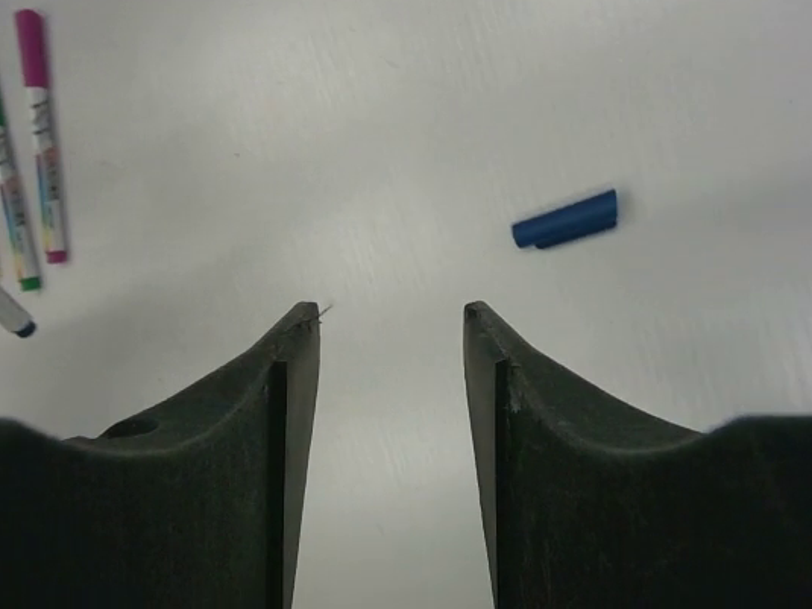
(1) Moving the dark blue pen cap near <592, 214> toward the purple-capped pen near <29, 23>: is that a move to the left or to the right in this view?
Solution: left
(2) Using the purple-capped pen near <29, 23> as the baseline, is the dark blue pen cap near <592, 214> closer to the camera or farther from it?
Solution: closer
